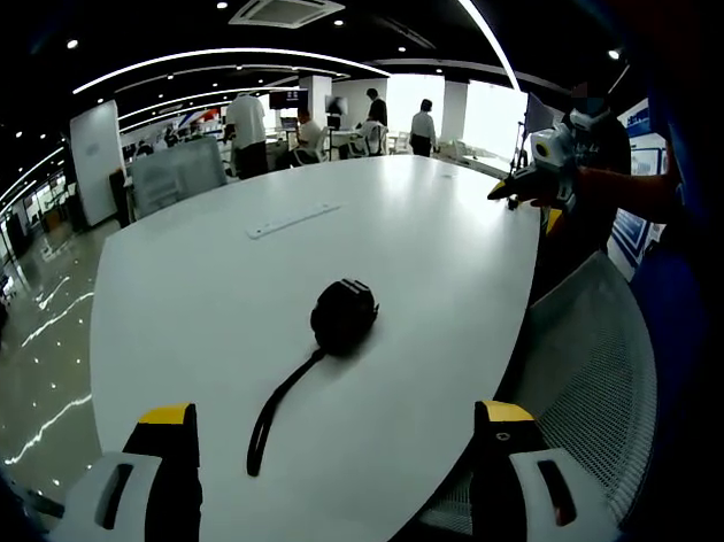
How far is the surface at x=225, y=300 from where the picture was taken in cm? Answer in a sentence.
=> It's 36.3 cm away.
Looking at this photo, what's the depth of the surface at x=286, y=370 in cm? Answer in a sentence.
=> It's 27.6 cm away.
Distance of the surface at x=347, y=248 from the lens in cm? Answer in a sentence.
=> I'd estimate 51.6 cm.
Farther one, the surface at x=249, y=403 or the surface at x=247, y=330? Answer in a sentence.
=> That would be the surface at x=247, y=330.
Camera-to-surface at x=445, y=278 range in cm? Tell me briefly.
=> Somewhere near 45.3 cm.
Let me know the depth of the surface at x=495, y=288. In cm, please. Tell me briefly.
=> Looks like 43.9 cm.
